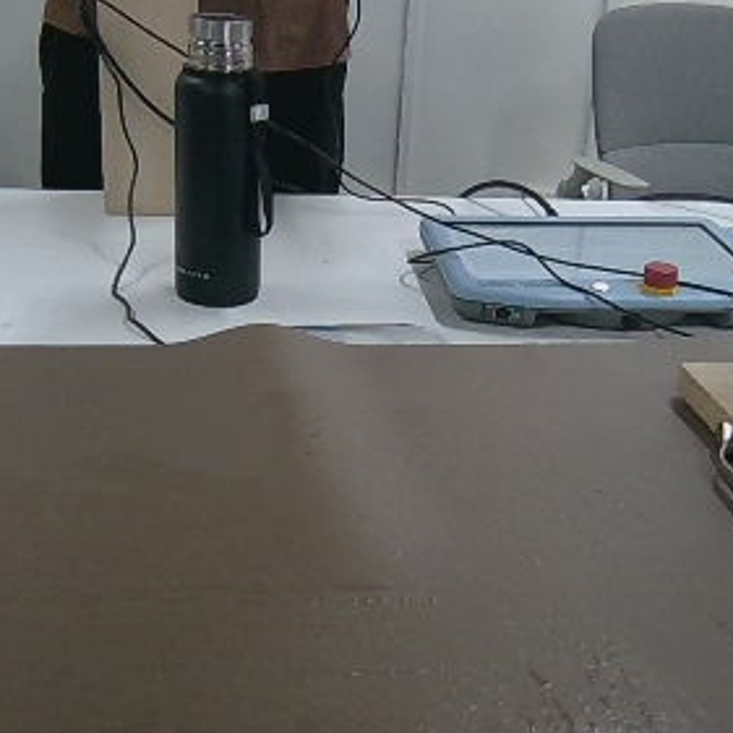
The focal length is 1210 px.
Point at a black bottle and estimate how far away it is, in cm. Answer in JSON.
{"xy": [223, 186], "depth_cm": 96.4}
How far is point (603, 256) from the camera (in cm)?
109.3
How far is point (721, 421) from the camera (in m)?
0.586
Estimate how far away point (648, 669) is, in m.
0.421
